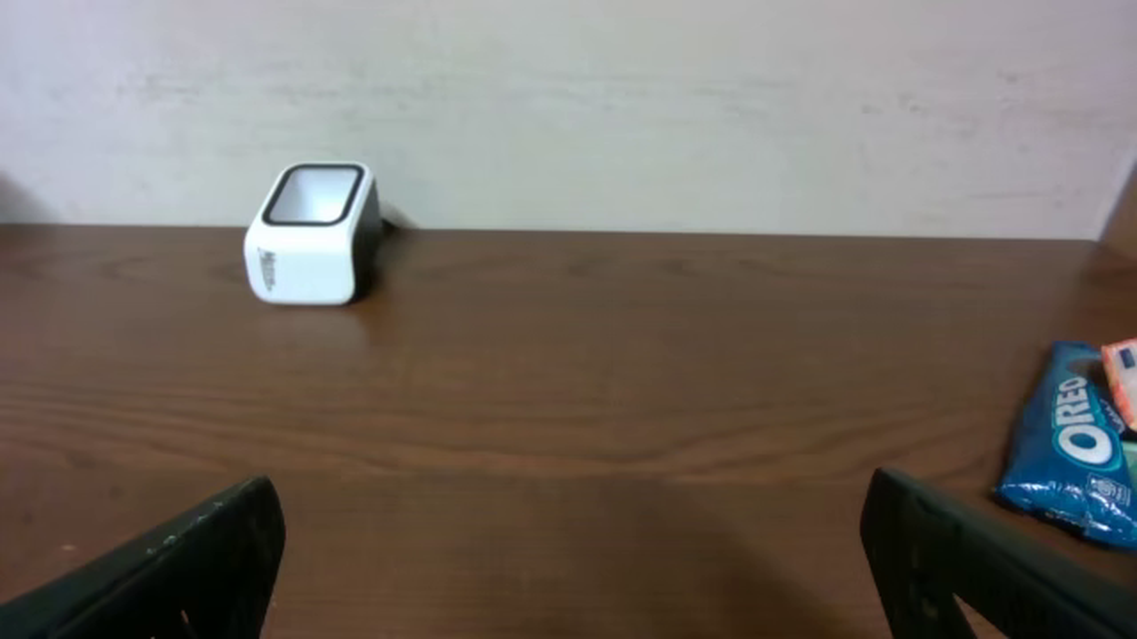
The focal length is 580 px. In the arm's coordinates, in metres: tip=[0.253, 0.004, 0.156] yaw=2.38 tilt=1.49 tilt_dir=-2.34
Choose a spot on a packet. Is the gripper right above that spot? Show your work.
Packet: at (1068, 481)
Spot straight below the gripper: below the image
Error right in the image ≈ 0.250 m
Error up in the image ≈ 0.145 m
Image right, in the arm's axes = (cos(yaw), sin(yaw)) = (cos(2.38), sin(2.38)) = (-0.724, 0.690)
Image up, in the arm's axes = (-sin(yaw), cos(yaw)) = (-0.690, -0.724)
Move = error right × image right + error up × image up = 0.250 × (-0.724, 0.690) + 0.145 × (-0.690, -0.724) = (-0.281, 0.068) m
Goal = tip + move = (0.253, 0.004) + (-0.281, 0.068) = (-0.028, 0.072) m
Length of the move = √((-0.281)² + 0.068²) = 0.289 m
Lined up (within 0.02 m)? 0.289 ≥ 0.02, so no
